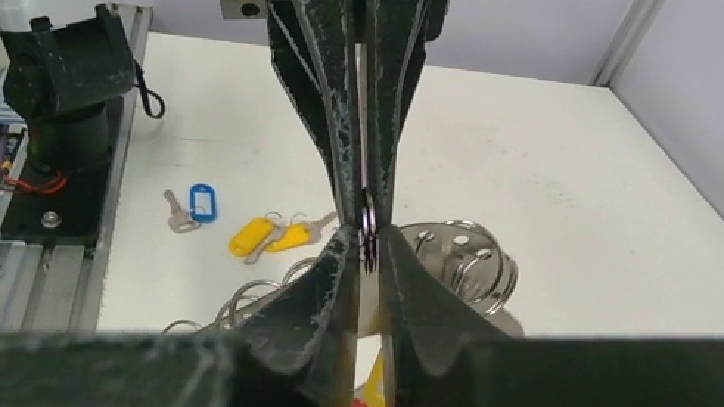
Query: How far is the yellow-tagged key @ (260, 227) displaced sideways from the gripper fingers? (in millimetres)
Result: left by 100 millimetres
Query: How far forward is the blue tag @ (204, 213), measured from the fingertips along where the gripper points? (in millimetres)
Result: 210 millimetres
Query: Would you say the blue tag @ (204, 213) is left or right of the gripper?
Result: left
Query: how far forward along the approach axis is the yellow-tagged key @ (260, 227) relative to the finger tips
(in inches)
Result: 7.9 inches
